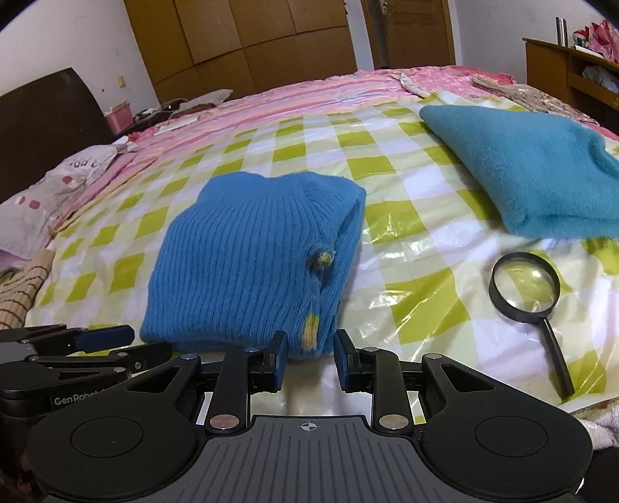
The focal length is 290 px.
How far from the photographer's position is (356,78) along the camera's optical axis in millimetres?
904

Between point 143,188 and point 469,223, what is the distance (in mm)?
600

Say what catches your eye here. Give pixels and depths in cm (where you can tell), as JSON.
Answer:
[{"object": "folded teal fleece garment", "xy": [530, 170], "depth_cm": 19.7}, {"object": "black magnifying glass", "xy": [526, 293]}]

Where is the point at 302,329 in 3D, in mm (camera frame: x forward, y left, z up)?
(176, 5, -38)

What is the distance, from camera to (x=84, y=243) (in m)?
0.416

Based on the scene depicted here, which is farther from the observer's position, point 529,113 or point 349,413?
point 529,113

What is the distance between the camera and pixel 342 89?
31.82 inches

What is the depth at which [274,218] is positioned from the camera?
8.71 inches

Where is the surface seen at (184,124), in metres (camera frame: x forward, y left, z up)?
(1.060, 0.545, 0.623)

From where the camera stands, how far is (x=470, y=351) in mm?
165

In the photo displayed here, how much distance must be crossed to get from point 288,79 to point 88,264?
2.181 m

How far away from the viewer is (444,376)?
0.238 feet

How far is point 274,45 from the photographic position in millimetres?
1737

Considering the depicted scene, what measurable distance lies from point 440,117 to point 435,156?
6.8 cm

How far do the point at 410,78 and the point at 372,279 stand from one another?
0.978m

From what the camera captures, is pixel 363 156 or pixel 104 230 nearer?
pixel 363 156

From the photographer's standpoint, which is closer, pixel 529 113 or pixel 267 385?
pixel 267 385

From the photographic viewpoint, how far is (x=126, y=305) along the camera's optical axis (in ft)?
0.915
